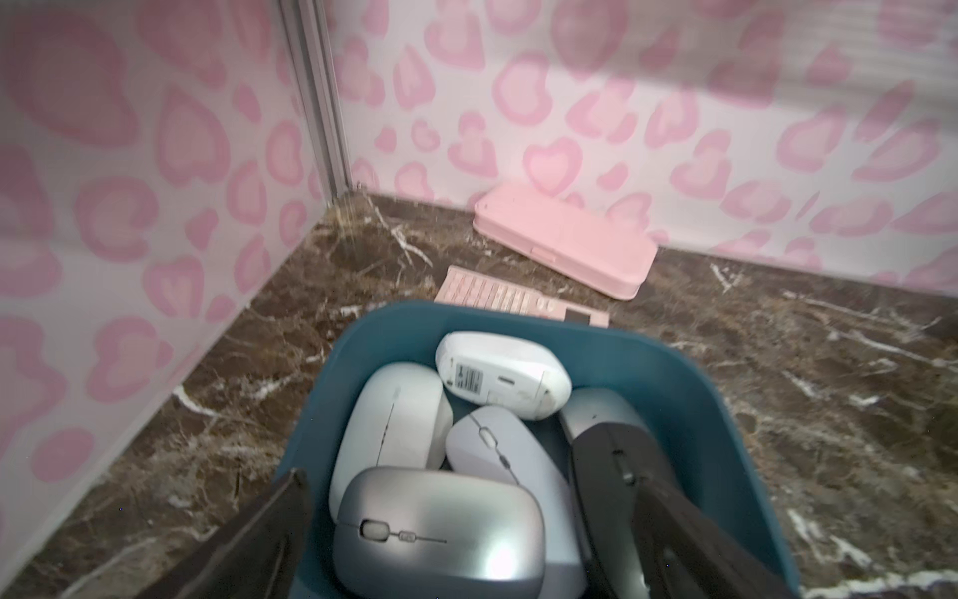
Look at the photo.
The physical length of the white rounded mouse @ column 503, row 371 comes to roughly 3.8 inches.
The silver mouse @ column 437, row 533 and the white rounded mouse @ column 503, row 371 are 3.8 inches apart.
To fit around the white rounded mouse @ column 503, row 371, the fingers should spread 2.1 inches.
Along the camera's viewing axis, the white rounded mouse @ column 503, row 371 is 9.1 inches out.
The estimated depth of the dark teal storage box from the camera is 10.0 inches.
